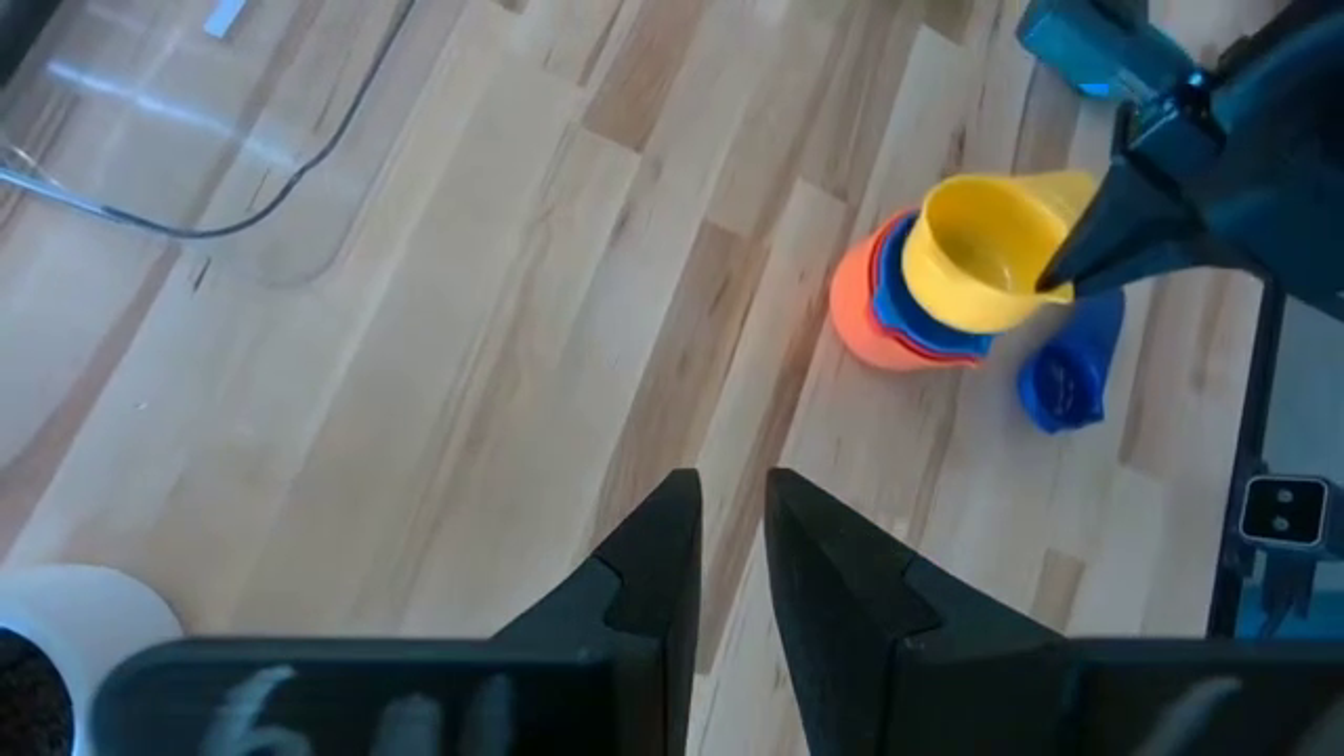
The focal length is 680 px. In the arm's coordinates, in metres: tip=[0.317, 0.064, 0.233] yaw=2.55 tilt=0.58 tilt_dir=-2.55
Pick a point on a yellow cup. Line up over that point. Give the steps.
Yellow cup: at (983, 255)
Where the gripper would land: (583, 509)
Error right in the picture ≈ 0.179 m
Error up in the picture ≈ 0.118 m
Picture right, in the arm's axes = (cos(yaw), sin(yaw)) = (cos(2.55), sin(2.55)) = (-0.830, 0.558)
Picture up, in the arm's axes = (-sin(yaw), cos(yaw)) = (-0.558, -0.830)
Move = error right × picture right + error up × picture up = 0.179 × (-0.830, 0.558) + 0.118 × (-0.558, -0.830) = (-0.214, 0.002) m
Goal = tip + move = (0.317, 0.064) + (-0.214, 0.002) = (0.103, 0.066) m
Distance to move = √((-0.214)² + 0.002²) = 0.214 m
Lined up before the move (within 0.02 m)? 0.214 ≥ 0.02, so no
